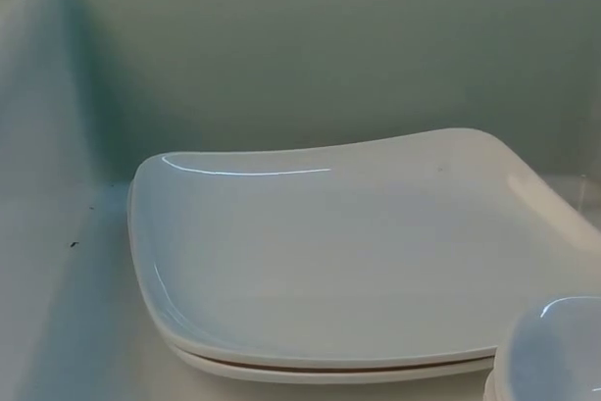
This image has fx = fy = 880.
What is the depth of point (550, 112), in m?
0.58
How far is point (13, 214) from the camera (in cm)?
42.7
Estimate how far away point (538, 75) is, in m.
0.57
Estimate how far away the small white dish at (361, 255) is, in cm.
45.1
